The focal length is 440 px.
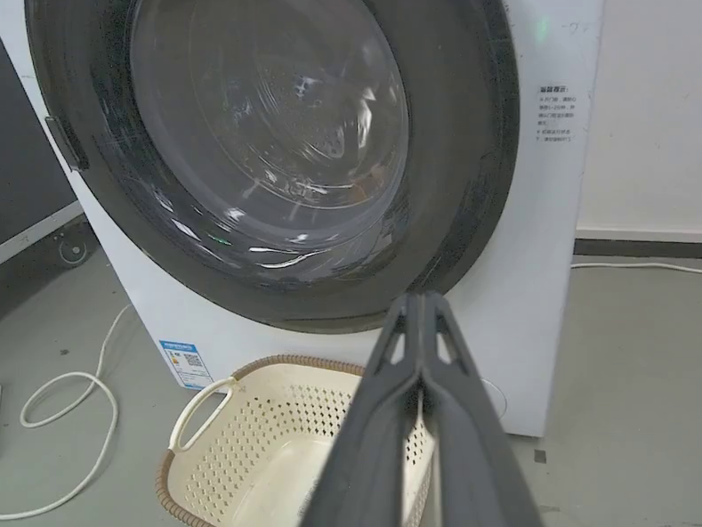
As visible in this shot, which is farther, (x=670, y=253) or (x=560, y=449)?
(x=670, y=253)

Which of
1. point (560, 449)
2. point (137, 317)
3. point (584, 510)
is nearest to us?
point (584, 510)

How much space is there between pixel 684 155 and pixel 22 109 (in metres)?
1.52

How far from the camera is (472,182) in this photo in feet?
1.22

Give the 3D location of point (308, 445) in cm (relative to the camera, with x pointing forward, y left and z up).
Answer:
(67.8, 6.6, -28.3)

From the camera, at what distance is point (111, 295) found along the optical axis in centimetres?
120.4

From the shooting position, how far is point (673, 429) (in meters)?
0.58

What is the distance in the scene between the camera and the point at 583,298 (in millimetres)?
860

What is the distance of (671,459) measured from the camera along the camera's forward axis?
0.54 metres

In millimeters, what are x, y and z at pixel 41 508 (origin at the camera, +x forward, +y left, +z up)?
(682, 465, -369)

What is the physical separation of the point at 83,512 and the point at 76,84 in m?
0.59

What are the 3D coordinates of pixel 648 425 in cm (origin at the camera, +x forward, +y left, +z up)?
(59.2, -44.8, -24.6)

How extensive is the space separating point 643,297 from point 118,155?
3.049 feet

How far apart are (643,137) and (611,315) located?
363 mm

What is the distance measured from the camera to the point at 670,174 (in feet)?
2.69

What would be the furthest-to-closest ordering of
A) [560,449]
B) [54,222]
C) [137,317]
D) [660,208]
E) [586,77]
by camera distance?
[54,222]
[137,317]
[660,208]
[560,449]
[586,77]

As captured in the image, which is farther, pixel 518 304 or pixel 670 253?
pixel 670 253

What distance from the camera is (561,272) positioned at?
0.43 metres

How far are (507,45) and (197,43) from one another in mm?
320

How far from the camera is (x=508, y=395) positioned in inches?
21.82

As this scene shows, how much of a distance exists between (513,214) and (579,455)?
406 mm

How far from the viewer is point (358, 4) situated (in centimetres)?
37.8

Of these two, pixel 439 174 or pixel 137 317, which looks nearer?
pixel 439 174
